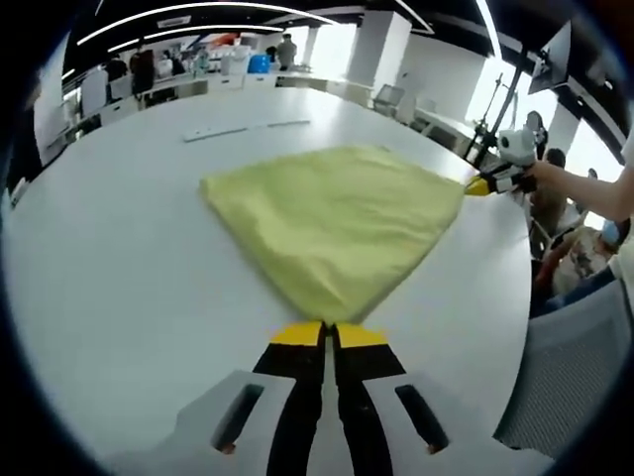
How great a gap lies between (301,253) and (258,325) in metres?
0.066

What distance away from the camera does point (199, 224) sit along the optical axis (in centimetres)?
18.1

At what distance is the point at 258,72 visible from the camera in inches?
69.79

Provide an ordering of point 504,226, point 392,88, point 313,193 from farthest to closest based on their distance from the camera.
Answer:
point 392,88, point 504,226, point 313,193

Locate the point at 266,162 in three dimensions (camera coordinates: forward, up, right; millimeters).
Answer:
(273, 102, -83)

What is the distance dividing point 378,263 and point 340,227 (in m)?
0.052

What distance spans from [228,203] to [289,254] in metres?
0.093

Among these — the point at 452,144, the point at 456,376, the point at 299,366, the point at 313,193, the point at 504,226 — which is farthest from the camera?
the point at 452,144

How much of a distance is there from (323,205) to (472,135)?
2.478m

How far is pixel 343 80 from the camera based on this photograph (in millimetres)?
2685

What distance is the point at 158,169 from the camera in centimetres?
22.5

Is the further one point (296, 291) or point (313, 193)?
point (313, 193)

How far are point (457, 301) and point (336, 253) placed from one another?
13.2 centimetres

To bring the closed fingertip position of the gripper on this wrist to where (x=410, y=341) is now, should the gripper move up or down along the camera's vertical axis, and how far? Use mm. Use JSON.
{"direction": "down", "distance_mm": 32}

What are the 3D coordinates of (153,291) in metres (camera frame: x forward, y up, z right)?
(0.125, -0.045, -0.142)

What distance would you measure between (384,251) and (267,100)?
25.72 inches

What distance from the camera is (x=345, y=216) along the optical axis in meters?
0.218

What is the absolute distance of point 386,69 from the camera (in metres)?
3.012

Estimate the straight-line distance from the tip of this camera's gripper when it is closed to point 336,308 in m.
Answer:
0.013

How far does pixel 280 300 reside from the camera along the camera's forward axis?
0.493 feet

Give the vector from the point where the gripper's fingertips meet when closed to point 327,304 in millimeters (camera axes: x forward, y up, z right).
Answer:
(12, 4, 3)

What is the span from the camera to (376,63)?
2.856m

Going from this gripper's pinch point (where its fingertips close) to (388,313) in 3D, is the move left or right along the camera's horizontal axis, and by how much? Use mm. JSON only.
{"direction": "right", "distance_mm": 52}

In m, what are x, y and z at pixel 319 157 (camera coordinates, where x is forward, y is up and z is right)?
(0.305, 0.119, -0.011)

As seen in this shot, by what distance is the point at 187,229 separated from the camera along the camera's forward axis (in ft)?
0.569

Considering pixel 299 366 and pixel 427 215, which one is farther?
pixel 427 215

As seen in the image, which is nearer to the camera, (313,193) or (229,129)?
(313,193)
